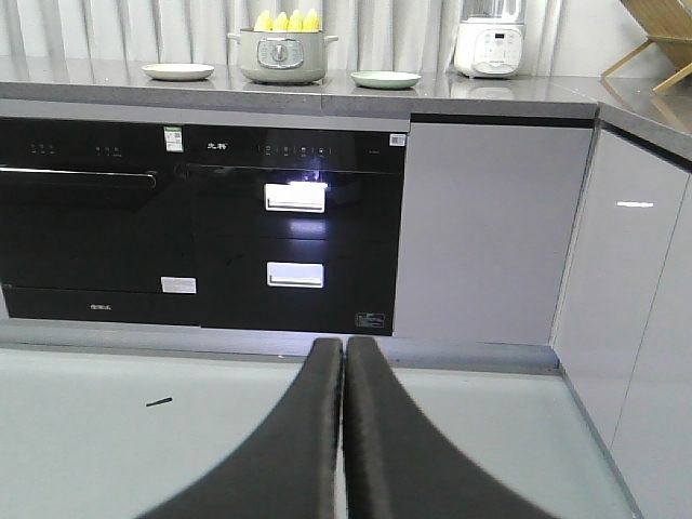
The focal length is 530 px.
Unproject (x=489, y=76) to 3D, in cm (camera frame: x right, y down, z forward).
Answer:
(46.3, -53.6, 171.8)

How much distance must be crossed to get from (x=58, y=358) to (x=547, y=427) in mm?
1438

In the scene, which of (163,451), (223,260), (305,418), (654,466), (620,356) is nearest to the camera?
(305,418)

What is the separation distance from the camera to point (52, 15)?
6.320 feet

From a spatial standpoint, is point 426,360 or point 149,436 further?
point 426,360

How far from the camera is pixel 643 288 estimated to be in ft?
3.537

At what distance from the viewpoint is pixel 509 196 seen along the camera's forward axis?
1435 millimetres

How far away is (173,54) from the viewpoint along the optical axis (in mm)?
1947

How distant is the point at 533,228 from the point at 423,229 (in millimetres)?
298

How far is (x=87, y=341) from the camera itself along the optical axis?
1698 millimetres

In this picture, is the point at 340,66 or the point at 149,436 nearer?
the point at 149,436

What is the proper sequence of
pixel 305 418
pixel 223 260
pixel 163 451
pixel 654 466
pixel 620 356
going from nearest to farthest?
1. pixel 305 418
2. pixel 654 466
3. pixel 620 356
4. pixel 163 451
5. pixel 223 260

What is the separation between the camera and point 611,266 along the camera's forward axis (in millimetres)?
1229

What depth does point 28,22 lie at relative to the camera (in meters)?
1.935

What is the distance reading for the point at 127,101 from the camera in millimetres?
1382

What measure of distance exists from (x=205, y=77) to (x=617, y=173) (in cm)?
109.5

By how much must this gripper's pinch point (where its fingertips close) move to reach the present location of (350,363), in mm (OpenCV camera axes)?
(1, -7, -18)

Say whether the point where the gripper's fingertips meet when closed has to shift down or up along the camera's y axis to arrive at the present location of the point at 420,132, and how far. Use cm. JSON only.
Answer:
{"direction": "up", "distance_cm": 31.6}

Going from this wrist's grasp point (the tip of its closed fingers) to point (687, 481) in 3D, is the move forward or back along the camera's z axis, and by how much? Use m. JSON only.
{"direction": "forward", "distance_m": 0.783}

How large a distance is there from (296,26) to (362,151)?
44.7 cm

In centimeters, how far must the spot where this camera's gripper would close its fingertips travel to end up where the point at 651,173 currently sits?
113.6

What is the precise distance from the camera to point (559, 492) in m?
1.221

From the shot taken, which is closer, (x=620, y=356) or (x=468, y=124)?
(x=620, y=356)

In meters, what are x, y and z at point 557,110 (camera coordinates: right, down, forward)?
(0.527, -0.329, 1.333)

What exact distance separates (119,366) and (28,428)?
0.306 metres

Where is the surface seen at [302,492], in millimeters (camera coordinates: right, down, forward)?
(-5, 29, 63)

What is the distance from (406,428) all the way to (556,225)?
1495mm
